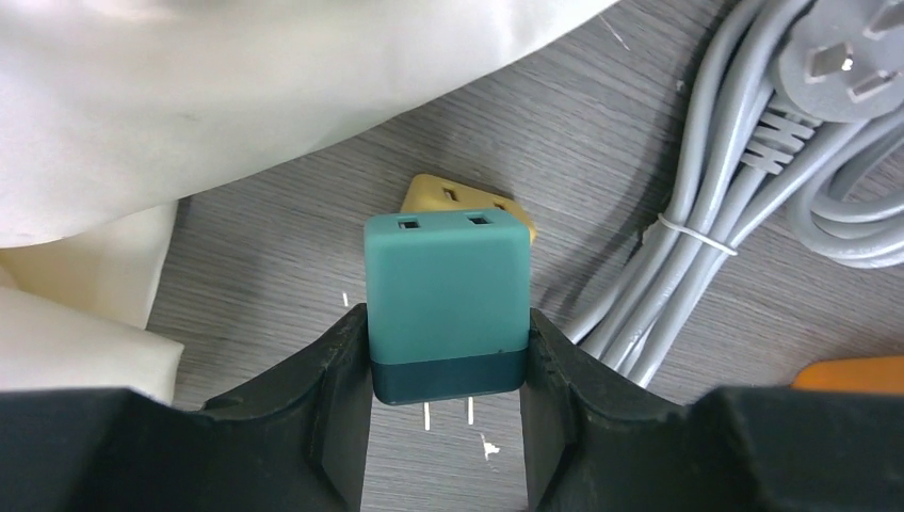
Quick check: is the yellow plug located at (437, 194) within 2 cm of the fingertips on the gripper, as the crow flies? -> No
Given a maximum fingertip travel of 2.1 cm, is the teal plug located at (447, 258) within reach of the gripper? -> No
